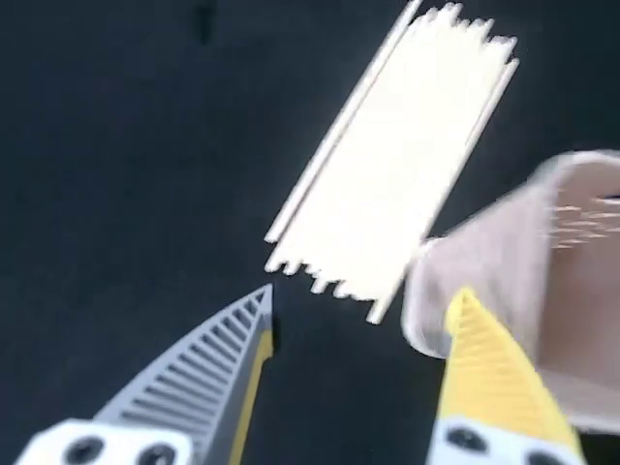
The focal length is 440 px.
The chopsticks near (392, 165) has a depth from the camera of 28.9 centimeters.
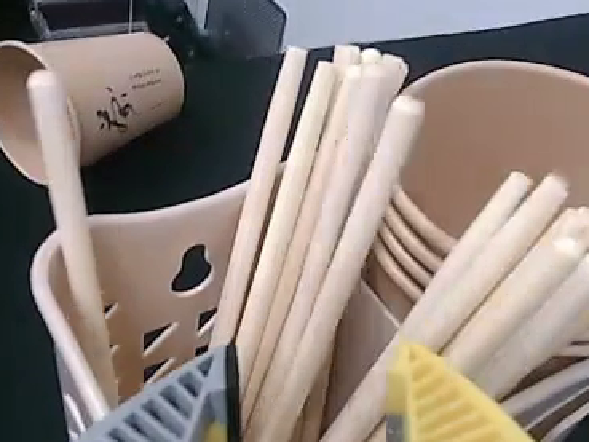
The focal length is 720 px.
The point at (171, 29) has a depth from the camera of 134.1 centimeters.
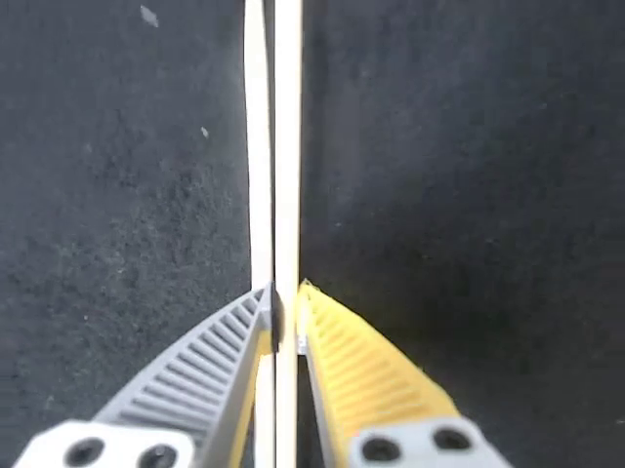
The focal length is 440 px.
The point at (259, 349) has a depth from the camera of 11.5 centimeters.
